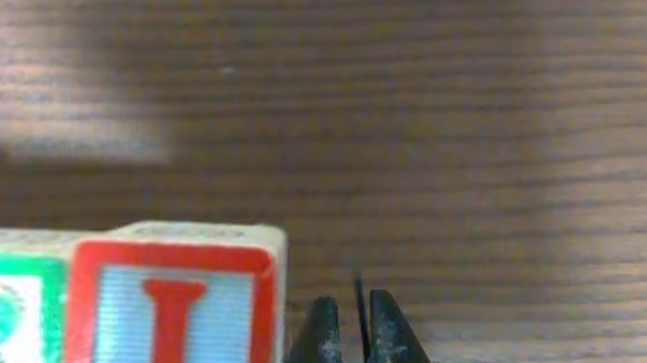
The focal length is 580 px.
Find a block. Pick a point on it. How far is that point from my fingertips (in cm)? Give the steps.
Where the fingertips would meet: at (339, 350), depth: about 9.5 cm
Block: at (174, 326), depth: about 8.3 cm
Ahead = object depth - fingertip depth = 8.3 - 9.5 = -1.2 cm
Right of the fingertips: about -2.4 cm
Down from the fingertips: about -0.8 cm
Distance = sqrt(ahead^2 + right^2 + down^2) = sqrt((-1.2)^2 + (-2.4)^2 + (-0.8)^2) = 2.8 cm
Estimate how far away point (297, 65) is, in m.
0.118
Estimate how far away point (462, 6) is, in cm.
12.1
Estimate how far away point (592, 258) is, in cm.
11.8
